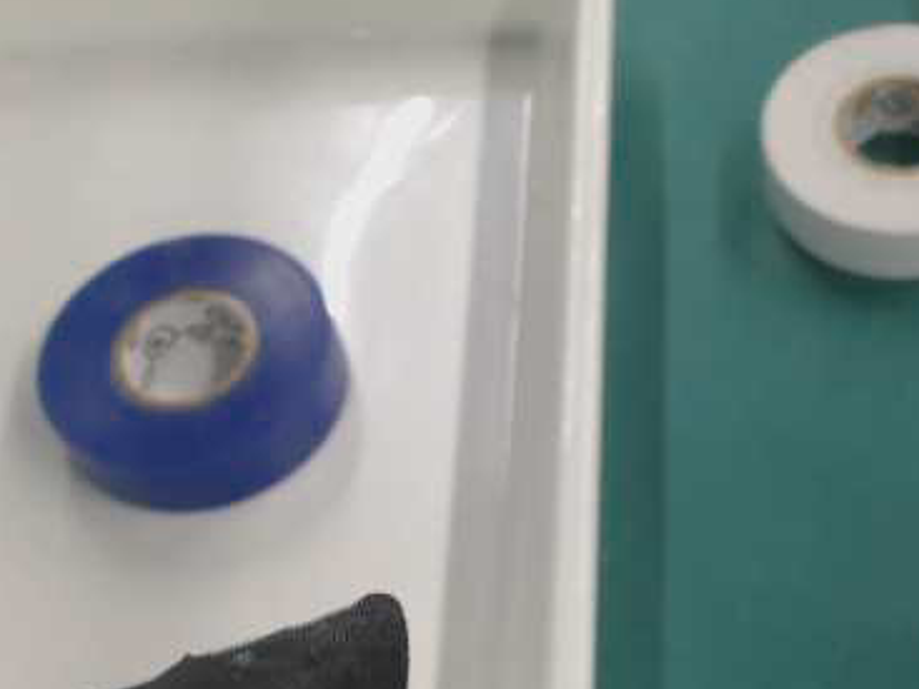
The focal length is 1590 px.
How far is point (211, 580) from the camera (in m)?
0.398
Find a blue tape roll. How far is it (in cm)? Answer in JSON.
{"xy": [196, 369], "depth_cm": 42.1}
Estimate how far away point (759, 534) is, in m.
0.395
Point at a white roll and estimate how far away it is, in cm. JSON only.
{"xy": [907, 136], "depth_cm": 45.1}
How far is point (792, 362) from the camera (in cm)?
42.0
